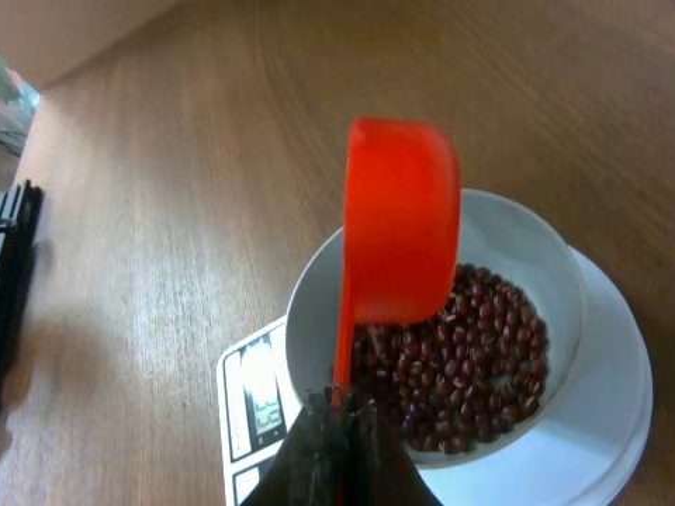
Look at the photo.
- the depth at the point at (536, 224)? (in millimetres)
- The camera is 179 mm from the point at (536, 224).
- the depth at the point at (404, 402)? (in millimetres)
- The camera is 201 mm from the point at (404, 402).
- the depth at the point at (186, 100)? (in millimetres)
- The camera is 571 mm from the point at (186, 100).
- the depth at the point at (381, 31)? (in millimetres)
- The camera is 478 mm from the point at (381, 31).
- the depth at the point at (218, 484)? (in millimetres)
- The camera is 267 mm from the point at (218, 484).
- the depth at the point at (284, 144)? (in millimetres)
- The camera is 433 mm from the point at (284, 144).
